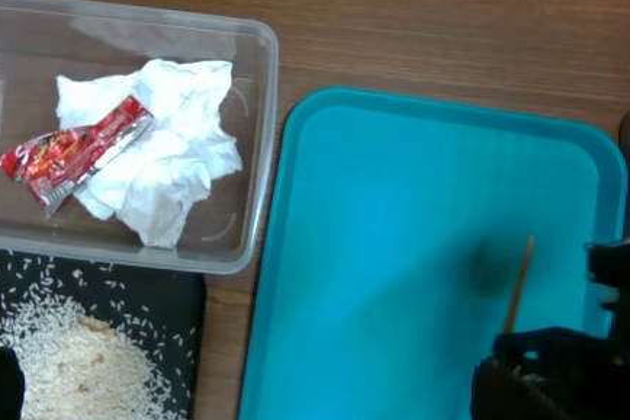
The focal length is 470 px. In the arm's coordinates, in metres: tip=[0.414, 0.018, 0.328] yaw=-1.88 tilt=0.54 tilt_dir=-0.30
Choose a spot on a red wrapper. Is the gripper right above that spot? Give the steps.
Red wrapper: at (55, 160)
Spot straight below the gripper: (249, 275)
Error right in the image ≈ -0.168 m
Error up in the image ≈ 0.099 m
Image right, in the arm's axes = (cos(yaw), sin(yaw)) = (cos(-1.88), sin(-1.88)) = (-0.304, -0.953)
Image up, in the arm's axes = (-sin(yaw), cos(yaw)) = (0.953, -0.304)
Move = error right * image right + error up * image up = -0.168 * (-0.304, -0.953) + 0.099 * (0.953, -0.304) = (0.145, 0.130) m
Goal = tip + move = (0.414, 0.018) + (0.145, 0.130) = (0.559, 0.148) m
Length of the move = sqrt(0.145^2 + 0.130^2) = 0.195 m
Lined up (within 0.02 m)? 0.195 >= 0.02, so no
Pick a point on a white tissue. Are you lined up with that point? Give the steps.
White tissue: at (150, 185)
Spot straight below the gripper: (249, 275)
Error right in the image ≈ -0.087 m
Error up in the image ≈ 0.079 m
Image right, in the arm's axes = (cos(yaw), sin(yaw)) = (cos(-1.88), sin(-1.88)) = (-0.304, -0.953)
Image up, in the arm's axes = (-sin(yaw), cos(yaw)) = (0.953, -0.304)
Move = error right * image right + error up * image up = -0.087 * (-0.304, -0.953) + 0.079 * (0.953, -0.304) = (0.102, 0.059) m
Goal = tip + move = (0.414, 0.018) + (0.102, 0.059) = (0.516, 0.077) m
Length of the move = sqrt(0.102^2 + 0.059^2) = 0.118 m
Lined up (within 0.02 m)? 0.118 >= 0.02, so no
